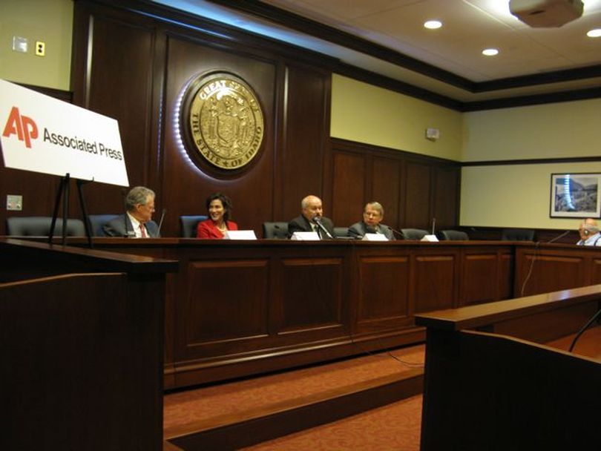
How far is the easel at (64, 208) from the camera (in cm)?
196.2
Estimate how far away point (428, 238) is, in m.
5.25
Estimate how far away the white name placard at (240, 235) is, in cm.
375.8
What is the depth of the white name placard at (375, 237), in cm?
460.9
